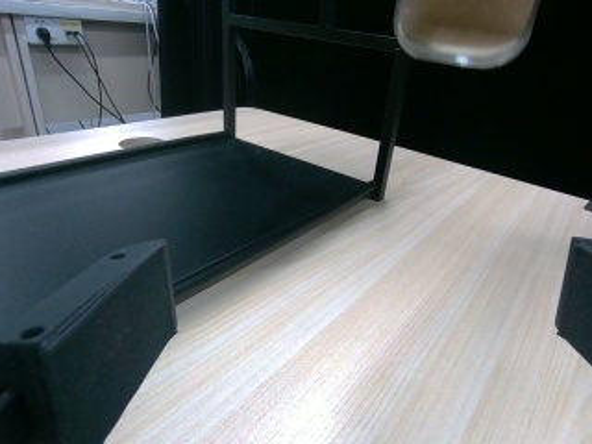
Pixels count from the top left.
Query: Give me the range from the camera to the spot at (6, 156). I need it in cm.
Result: About 38.3 cm.
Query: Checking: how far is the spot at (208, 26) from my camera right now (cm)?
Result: About 135.1 cm.
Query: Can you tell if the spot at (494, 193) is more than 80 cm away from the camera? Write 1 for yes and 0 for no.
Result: 0
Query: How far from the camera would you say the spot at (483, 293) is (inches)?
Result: About 9.5 in.
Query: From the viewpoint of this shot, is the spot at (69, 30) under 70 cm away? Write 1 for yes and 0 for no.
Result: 0
